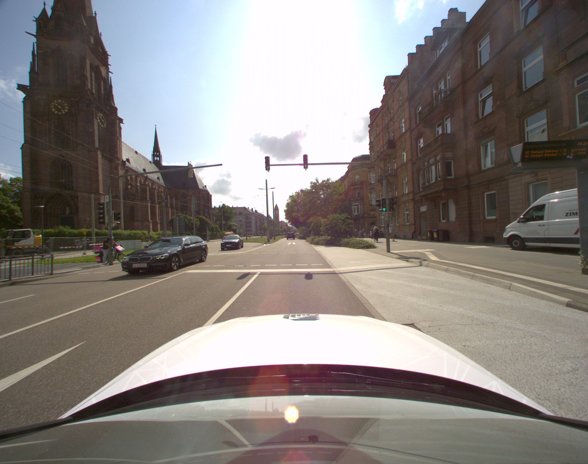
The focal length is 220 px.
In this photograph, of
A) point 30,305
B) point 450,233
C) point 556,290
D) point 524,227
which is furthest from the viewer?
point 450,233

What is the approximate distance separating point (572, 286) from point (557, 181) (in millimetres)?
10701

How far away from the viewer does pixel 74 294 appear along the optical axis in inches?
239

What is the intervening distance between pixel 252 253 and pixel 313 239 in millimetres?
13672

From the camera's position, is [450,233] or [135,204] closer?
[450,233]

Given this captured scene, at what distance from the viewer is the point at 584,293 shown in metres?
3.94

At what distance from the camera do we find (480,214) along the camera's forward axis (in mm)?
15793

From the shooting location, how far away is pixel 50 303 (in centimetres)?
525

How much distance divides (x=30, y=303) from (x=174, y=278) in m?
3.15

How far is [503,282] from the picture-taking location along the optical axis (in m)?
4.86

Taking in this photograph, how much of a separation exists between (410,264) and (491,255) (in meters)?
3.98

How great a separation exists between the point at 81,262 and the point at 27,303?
48.0ft

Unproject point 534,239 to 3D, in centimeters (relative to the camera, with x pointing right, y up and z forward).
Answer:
(1046, -39, 973)

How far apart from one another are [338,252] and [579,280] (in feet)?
34.1

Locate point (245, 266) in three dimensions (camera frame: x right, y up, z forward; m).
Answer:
(-2.39, -1.60, 9.97)

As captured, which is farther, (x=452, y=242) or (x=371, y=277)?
(x=452, y=242)

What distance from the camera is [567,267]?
20.9ft

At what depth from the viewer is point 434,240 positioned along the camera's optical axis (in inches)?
796

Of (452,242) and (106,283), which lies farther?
(452,242)

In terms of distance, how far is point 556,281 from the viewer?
4.75 meters

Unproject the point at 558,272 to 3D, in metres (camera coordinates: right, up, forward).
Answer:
(6.75, -1.07, 5.70)

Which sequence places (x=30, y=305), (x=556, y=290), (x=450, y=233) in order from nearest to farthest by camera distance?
(x=556, y=290)
(x=30, y=305)
(x=450, y=233)

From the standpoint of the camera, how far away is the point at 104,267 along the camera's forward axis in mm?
12450
